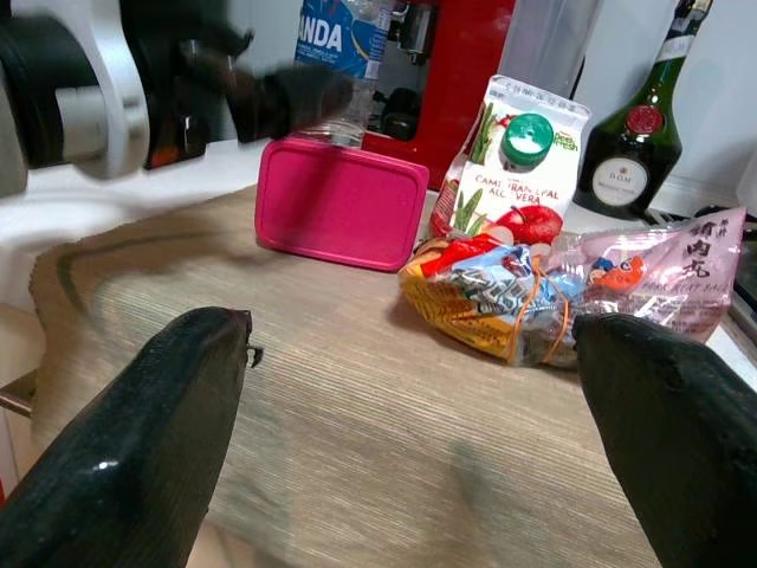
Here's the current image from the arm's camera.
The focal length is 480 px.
If this photo were printed mirror-reversed across a two-page spread, which page would the snack bag @ (509, 188) be on, left or right? Answer: left
Panning which way, right or left, would bring the green cap @ (529, 136) through the centre of the view before it exits? Answer: right
